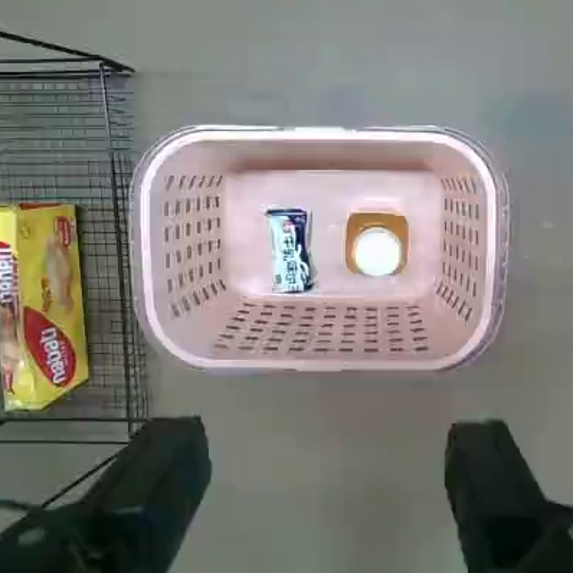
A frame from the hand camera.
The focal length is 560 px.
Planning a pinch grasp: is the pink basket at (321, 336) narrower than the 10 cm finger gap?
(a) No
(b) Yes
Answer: a
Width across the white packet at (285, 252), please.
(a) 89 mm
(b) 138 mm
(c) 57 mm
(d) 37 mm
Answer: d
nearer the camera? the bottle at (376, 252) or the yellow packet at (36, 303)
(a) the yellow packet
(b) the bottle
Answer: b
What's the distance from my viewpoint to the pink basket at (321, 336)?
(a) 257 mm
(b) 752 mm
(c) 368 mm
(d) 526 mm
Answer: d
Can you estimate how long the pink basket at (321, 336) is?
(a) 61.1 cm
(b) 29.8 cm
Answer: b
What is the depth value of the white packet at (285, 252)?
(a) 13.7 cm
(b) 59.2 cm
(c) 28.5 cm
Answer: b
